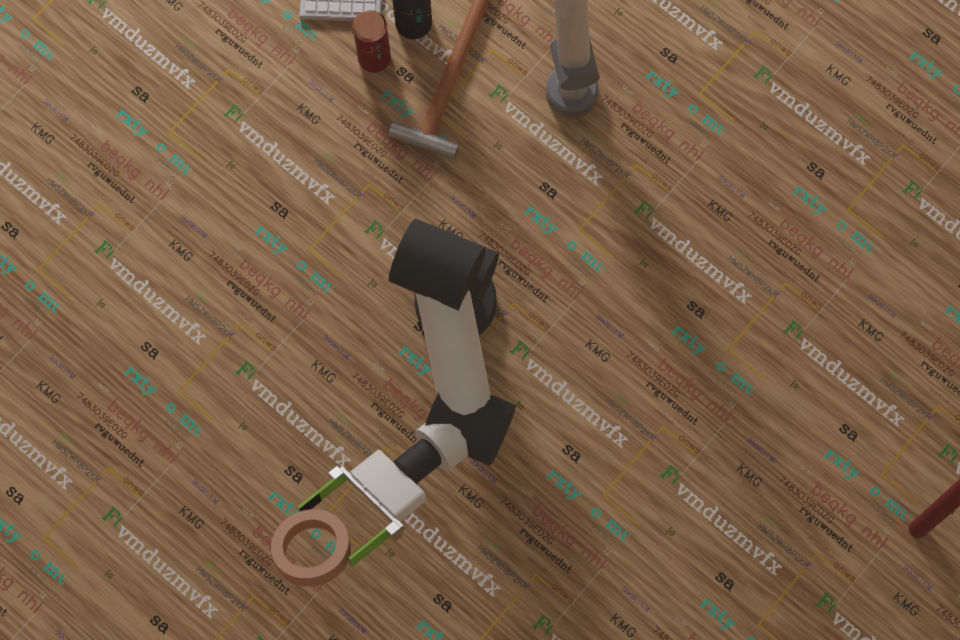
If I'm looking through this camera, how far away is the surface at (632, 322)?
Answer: 3.27 metres.
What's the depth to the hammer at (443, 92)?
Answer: 3.34 metres.
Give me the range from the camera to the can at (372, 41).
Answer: 3.25 metres.
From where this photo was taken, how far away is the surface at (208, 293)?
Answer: 3.29 metres.
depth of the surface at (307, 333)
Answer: 3.27 metres.
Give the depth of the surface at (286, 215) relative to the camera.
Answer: 3.32 metres.
